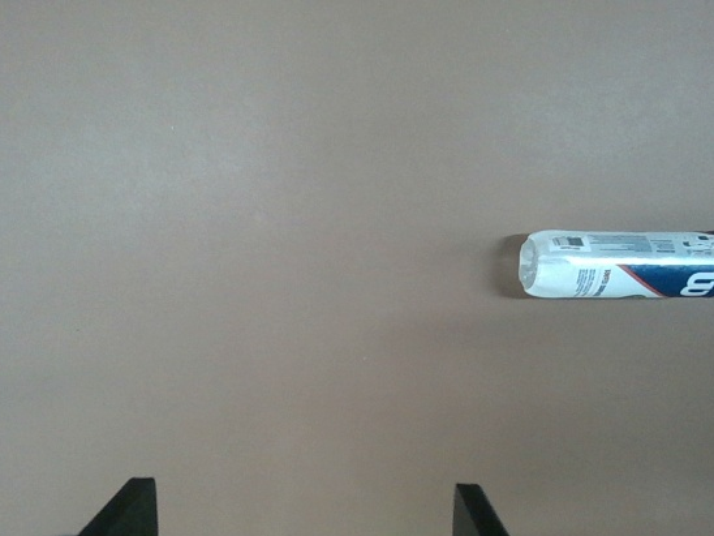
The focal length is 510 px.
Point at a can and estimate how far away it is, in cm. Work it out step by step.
Position in the image: (563, 264)
Endpoints: (629, 232), (629, 296)
Size in the image = 296 - 232 = 64 px
Real size ~ 6.9 cm
Depth = focal length * real size / size in the image = 510 * 6.9 / 64 = 55.0 cm
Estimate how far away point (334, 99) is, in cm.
56.1
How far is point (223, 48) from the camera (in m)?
0.55
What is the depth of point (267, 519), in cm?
68.6
